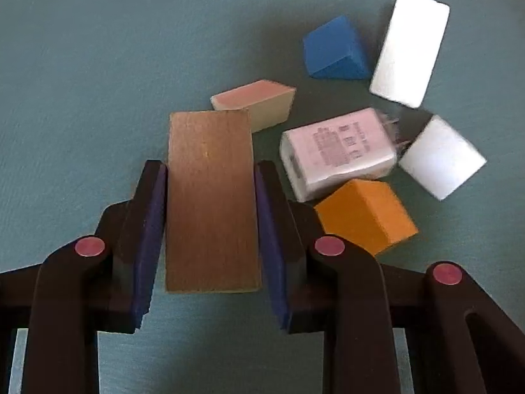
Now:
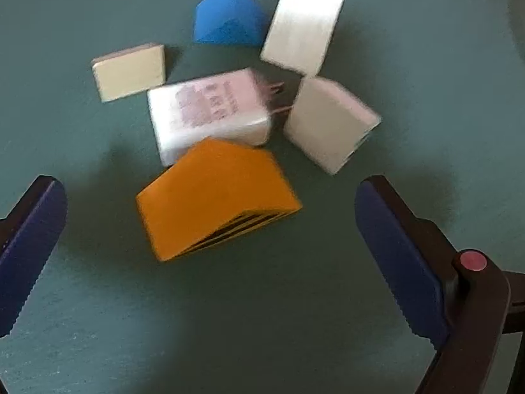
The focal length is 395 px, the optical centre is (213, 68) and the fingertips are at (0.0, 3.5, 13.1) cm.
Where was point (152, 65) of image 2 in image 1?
[284, 106]
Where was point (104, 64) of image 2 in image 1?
[227, 103]
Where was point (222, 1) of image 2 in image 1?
[333, 37]
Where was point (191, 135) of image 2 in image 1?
[333, 175]
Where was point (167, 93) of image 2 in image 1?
[305, 135]
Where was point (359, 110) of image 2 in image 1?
[472, 144]
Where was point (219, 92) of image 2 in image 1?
[352, 132]
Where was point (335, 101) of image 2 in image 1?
[448, 139]
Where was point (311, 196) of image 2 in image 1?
[423, 220]
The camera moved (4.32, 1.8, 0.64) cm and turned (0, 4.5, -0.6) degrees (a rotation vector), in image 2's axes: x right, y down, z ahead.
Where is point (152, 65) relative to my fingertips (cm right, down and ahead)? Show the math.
Match in image 1: (284, 106)
Lens distortion: small
With the camera's turn undone = (284, 106) rotated by (0, -4.5, 0.6) degrees = (252, 106)
Parallax in x = 252 - 152 = 100 px
Pixels from centre = 252 - 213 = 39 px
Depth = (focal length * move right - pixels from centre * move ahead) / parallax = (395 * 4.32 - 39 * 0.64) / 100 = (1706.4 - 24.96) / 100 = 1681.44 / 100 = 16.8 cm
Right of the camera = (x - centre x) * depth / focal length = (152 - 213) * 16.8 / 395 = -2.6 cm
Down from the camera = (y - centre y) * depth / focal length = (65 - 68) * 16.8 / 395 = -0.1 cm
Offset = (right, down, depth) - fingertips = (-2.6, -0.1, 16.8) - (0.0, 3.5, 13.1) = (-2.6, -3.6, 3.7) cm
Is that point where the fingertips would close? no
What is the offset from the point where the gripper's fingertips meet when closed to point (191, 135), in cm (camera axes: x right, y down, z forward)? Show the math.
Match in image 1: (333, 175)
Lens distortion: small
With the camera's turn undone = (333, 175) rotated by (0, -4.5, 0.6) degrees = (299, 174)
Parallax in x = 299 - 191 = 108 px
Pixels from centre = 299 - 213 = 86 px
Depth = (focal length * move right - pixels from centre * move ahead) / parallax = (395 * 4.32 - 86 * 0.64) / 108 = (1706.4 - 55.04) / 108 = 1651.36 / 108 = 15.3 cm
Right of the camera = (x - centre x) * depth / focal length = (191 - 213) * 15.3 / 395 = -0.9 cm
Down from the camera = (y - centre y) * depth / focal length = (135 - 68) * 15.3 / 395 = 2.6 cm
Offset = (right, down, depth) - fingertips = (-0.9, 2.6, 15.3) - (0.0, 3.5, 13.1) = (-0.9, -0.9, 2.2) cm
Is that point where the fingertips would close? no
